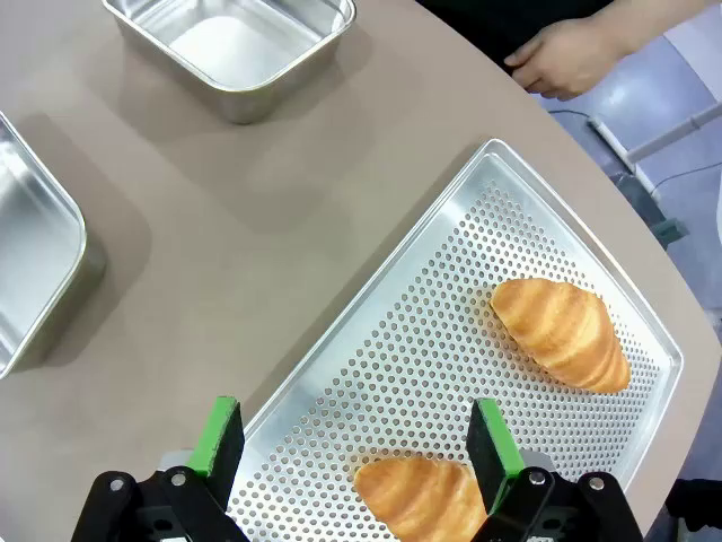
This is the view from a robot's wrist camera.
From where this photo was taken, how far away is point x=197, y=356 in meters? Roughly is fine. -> 0.25 meters
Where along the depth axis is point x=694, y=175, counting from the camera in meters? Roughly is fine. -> 1.62 meters
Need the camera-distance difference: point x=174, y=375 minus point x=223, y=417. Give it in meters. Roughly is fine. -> 0.13 meters
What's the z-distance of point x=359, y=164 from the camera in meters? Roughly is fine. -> 0.29 meters
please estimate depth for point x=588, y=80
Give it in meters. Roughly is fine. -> 0.39 meters
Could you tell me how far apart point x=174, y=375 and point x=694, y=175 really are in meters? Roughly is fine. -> 2.44 meters
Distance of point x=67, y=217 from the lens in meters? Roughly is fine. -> 0.23 meters
